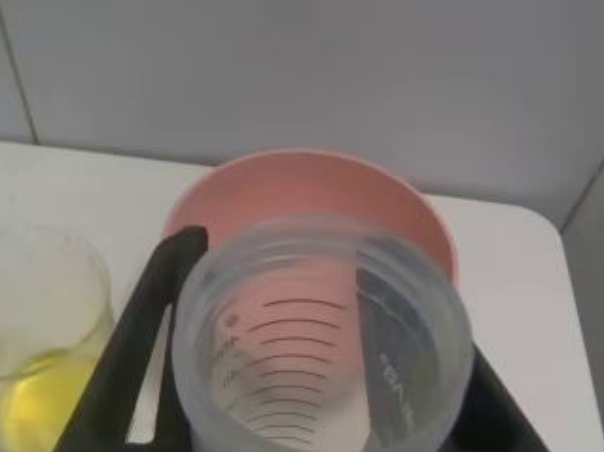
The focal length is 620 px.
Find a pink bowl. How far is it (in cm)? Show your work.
Pixel: (313, 190)
Edges: (192, 187), (443, 224)
Apparent span = √((443 − 192)² + (224 − 187)²) = 254 px
Actual span ≈ 13.7 cm
Distance from the camera = focal length × actual span ÷ apparent span = 620 × 13.7 ÷ 254 = 33.4 cm
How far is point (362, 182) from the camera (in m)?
0.359
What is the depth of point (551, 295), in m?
0.396
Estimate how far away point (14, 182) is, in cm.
44.6
